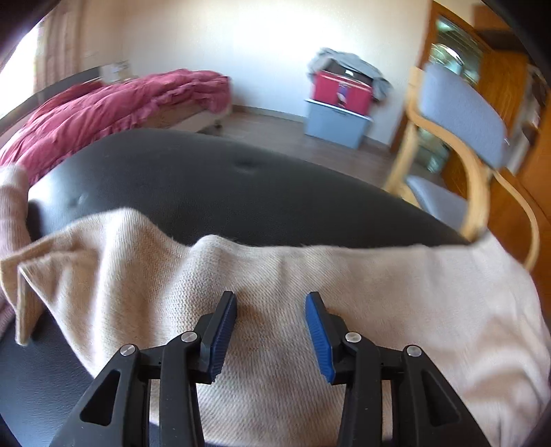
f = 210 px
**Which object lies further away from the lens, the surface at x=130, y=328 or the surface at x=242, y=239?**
the surface at x=242, y=239

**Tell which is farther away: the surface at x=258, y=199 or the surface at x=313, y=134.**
the surface at x=313, y=134

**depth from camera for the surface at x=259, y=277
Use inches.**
about 5.1 inches

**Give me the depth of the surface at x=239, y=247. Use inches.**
about 5.7 inches

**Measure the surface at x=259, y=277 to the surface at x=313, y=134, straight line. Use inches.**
about 74.7 inches

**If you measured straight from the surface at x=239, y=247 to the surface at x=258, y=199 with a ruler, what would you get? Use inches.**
about 2.6 inches

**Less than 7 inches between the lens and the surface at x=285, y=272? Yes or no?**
yes

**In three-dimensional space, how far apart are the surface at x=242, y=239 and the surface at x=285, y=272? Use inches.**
about 1.8 inches

